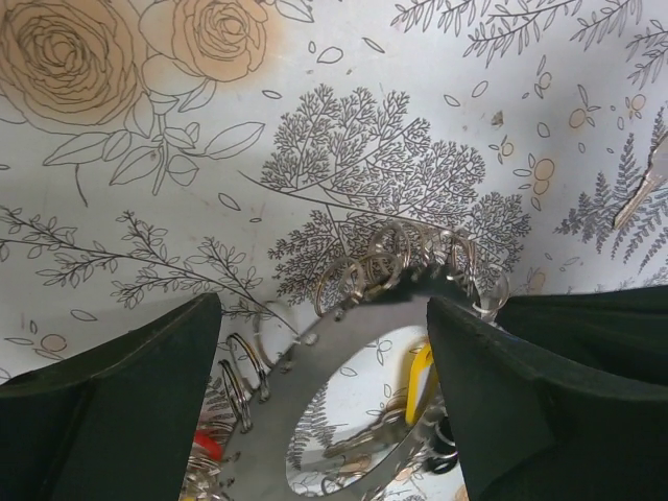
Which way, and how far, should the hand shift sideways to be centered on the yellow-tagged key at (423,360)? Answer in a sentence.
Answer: In the left-right direction, the yellow-tagged key at (423,360) is displaced from the claw by 1.9 inches right.
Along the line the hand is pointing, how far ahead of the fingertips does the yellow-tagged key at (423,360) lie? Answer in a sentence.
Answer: For the fingertips to be even with the yellow-tagged key at (423,360), the arm must advance 0.2 inches.
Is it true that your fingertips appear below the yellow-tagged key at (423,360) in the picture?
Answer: No.
